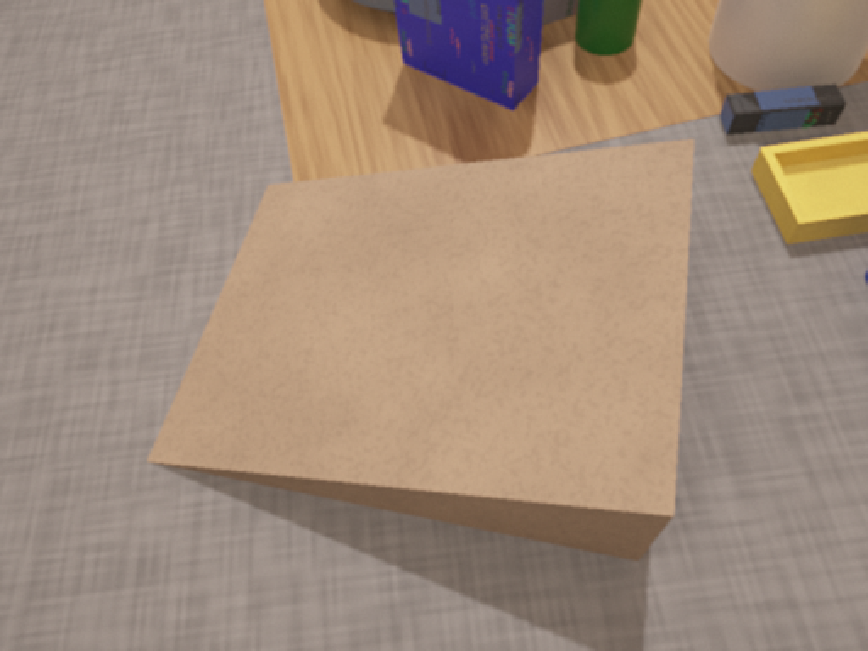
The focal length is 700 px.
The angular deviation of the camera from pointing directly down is 31 deg.
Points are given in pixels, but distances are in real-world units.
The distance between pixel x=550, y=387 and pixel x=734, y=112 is 19cm.
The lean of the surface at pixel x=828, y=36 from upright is 0 deg.
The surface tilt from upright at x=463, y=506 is 0 deg.
